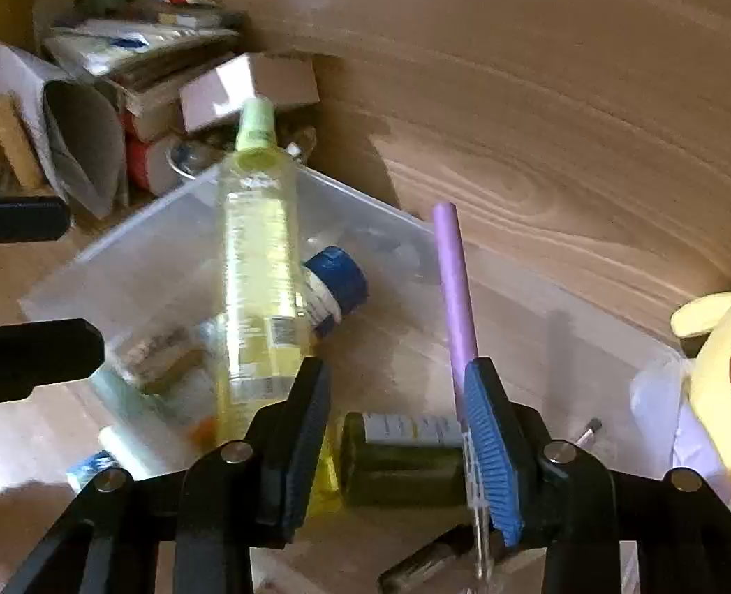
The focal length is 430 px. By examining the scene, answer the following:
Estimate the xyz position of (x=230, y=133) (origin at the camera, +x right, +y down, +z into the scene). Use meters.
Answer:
(-0.096, -0.112, 0.275)

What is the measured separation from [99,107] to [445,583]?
352 mm

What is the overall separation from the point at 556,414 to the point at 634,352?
0.258 ft

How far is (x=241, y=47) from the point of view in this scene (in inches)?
11.65

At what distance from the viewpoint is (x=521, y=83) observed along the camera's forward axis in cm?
21.3

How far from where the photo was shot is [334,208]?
22.9cm

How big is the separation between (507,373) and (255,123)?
19.8cm

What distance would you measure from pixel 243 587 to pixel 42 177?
0.43 metres

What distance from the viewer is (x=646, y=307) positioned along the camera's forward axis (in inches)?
9.89

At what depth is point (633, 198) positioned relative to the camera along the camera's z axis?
0.22 meters

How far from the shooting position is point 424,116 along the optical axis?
262 mm

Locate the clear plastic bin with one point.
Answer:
[72, 281]

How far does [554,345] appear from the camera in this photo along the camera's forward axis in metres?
0.24

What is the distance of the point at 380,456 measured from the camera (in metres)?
0.16

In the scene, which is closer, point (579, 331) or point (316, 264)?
point (316, 264)

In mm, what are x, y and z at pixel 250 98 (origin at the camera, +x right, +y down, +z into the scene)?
(-71, -118, 235)

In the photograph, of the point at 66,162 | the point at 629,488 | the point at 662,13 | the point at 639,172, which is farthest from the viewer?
the point at 66,162

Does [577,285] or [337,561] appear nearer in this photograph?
[337,561]
